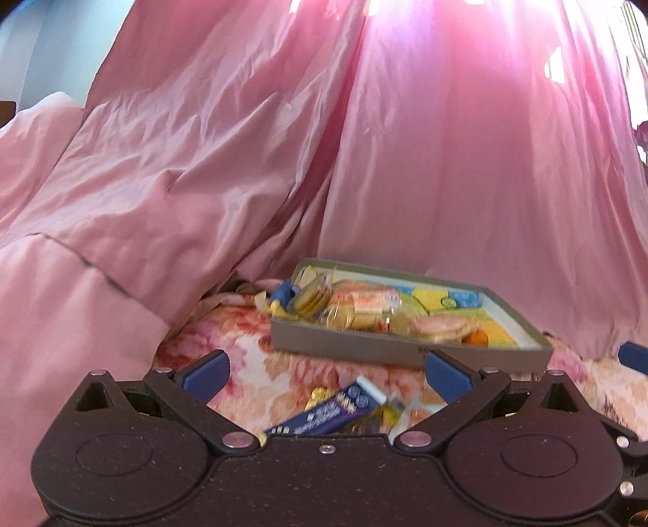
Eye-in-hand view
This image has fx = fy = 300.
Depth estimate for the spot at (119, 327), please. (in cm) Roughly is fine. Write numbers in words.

Twenty-two centimetres

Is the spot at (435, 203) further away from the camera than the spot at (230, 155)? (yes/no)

Yes

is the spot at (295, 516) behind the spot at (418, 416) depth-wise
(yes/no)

No

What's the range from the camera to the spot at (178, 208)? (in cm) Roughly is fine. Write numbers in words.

Thirty-four centimetres

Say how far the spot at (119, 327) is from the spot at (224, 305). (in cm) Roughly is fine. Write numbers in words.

Sixteen centimetres

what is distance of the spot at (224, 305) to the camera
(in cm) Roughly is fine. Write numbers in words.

Thirty-seven centimetres

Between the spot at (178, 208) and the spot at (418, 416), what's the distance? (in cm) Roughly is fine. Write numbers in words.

Thirty-seven centimetres

